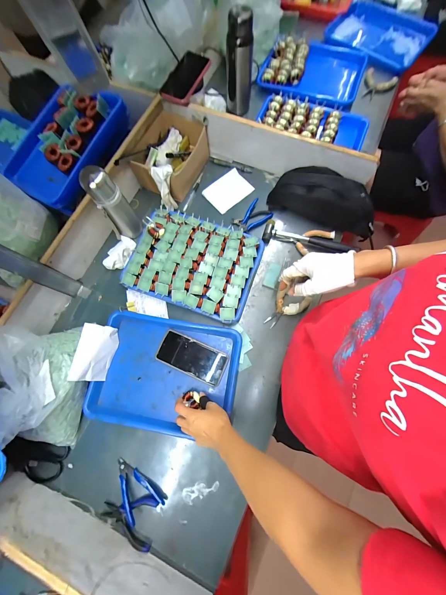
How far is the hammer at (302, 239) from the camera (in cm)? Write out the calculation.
Opposite edges: (267, 222), (355, 249)
Real size parallel to the image plane ≈ 24.8 cm
Size in the image = √((355 - 267)² + (249 - 222)²) = 92 px
Focal length ≈ 230 px
Depth = focal length × real size / size in the image = 230 × 24.8 / 92 = 62.0 cm
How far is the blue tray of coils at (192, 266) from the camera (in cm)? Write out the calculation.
Opposite edges: (137, 242), (251, 284)
Real size parallel to the image plane ≈ 31.7 cm
Size in the image = √((251 - 137)² + (284 - 242)²) = 121 px
Depth = focal length × real size / size in the image = 230 × 31.7 / 121 = 60.3 cm
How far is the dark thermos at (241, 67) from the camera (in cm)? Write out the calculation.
Opposite edges: (239, 4), (239, 116)
Real size parallel to the image plane ≈ 33.1 cm
Size in the image = 116 - 4 = 112 px
Depth = focal length × real size / size in the image = 230 × 33.1 / 112 = 68.0 cm
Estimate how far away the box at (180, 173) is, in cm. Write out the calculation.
Opposite edges: (195, 121), (154, 193)
Real size parallel to the image plane ≈ 24.1 cm
Size in the image = √((195 - 154)² + (193 - 121)²) = 83 px
Depth = focal length × real size / size in the image = 230 × 24.1 / 83 = 66.8 cm
